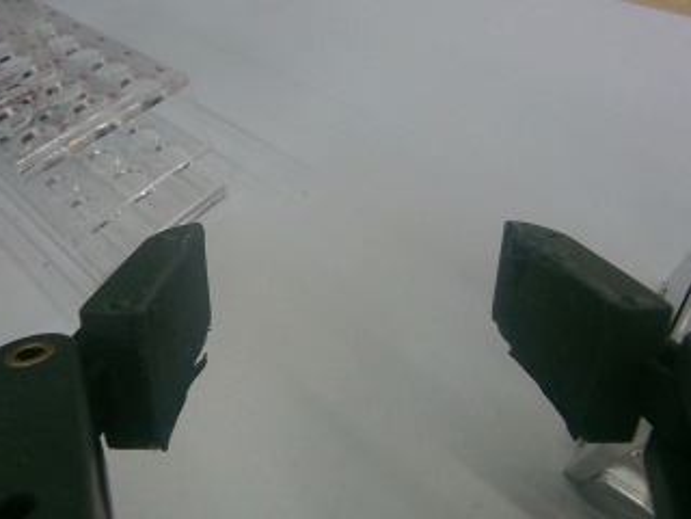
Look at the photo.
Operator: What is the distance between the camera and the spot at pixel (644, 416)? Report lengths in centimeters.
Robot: ~7 centimeters
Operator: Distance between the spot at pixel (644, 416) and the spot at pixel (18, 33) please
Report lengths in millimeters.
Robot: ~299 millimeters
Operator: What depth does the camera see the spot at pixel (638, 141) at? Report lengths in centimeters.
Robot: ~26 centimeters
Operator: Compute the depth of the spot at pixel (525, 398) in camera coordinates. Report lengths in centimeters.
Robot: ~18 centimeters
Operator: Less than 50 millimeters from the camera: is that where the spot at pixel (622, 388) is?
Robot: no
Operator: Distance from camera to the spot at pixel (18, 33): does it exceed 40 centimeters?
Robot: no
